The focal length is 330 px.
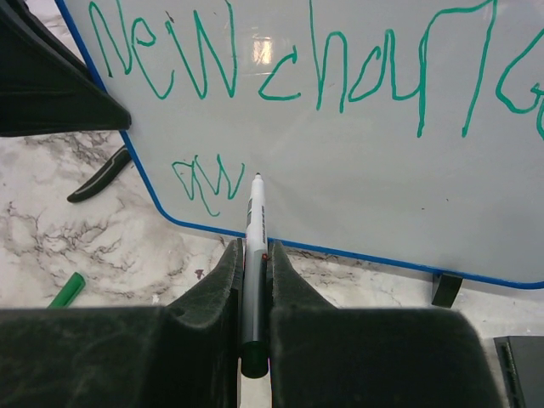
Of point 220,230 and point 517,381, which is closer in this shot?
point 517,381

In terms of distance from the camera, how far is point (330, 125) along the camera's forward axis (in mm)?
182

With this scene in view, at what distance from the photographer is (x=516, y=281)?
21.4cm

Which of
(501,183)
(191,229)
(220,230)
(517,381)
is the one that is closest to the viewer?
(501,183)

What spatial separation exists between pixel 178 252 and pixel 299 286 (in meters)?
0.235

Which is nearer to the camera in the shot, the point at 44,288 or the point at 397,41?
the point at 397,41

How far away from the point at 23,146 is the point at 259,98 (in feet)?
1.273

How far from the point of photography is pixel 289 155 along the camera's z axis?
0.206 metres

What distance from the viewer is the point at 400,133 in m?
0.171

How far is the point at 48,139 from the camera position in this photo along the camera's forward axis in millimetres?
410

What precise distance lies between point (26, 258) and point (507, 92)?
1.400 ft

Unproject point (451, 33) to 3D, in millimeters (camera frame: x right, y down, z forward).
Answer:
(72, -70, 134)

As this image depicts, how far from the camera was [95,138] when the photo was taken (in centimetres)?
39.2

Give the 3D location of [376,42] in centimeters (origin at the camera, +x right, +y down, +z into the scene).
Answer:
(4.5, -7.2, 14.5)

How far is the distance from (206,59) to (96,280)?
0.799 ft

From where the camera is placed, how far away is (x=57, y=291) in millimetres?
321

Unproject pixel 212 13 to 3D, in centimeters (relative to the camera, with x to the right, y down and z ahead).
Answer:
(-3.0, -9.4, 16.1)

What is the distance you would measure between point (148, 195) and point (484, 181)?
11.59 inches

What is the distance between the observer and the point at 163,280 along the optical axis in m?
0.301

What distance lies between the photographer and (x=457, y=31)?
0.133m

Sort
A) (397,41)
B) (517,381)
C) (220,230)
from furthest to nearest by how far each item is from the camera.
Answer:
(220,230) → (517,381) → (397,41)

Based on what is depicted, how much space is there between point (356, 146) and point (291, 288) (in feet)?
0.382
